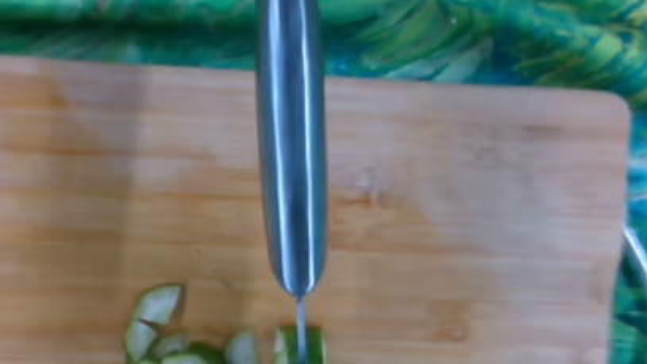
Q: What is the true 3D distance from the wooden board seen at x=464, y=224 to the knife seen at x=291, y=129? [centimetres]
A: 18.9 centimetres
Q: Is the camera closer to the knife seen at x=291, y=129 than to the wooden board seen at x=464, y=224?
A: yes
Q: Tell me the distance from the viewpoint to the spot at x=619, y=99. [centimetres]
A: 33.9 centimetres
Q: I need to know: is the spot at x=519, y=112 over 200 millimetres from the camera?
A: yes
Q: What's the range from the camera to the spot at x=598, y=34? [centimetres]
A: 33.9 centimetres
